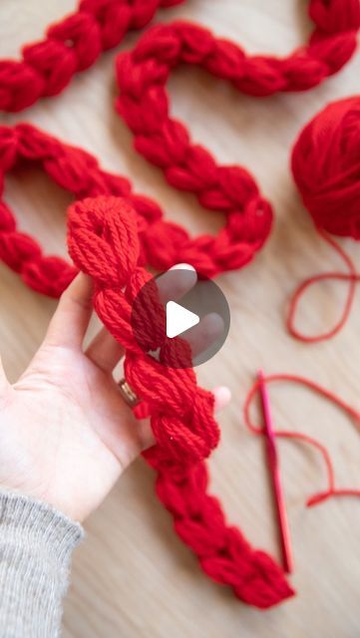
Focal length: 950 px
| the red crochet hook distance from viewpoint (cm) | 68.0 |
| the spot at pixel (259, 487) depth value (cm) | 68.3 |
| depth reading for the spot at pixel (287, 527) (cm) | 67.8 |
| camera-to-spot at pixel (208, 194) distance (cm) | 69.5 |
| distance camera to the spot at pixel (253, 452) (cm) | 68.5 |
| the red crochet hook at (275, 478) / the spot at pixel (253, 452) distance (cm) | 2.4 |
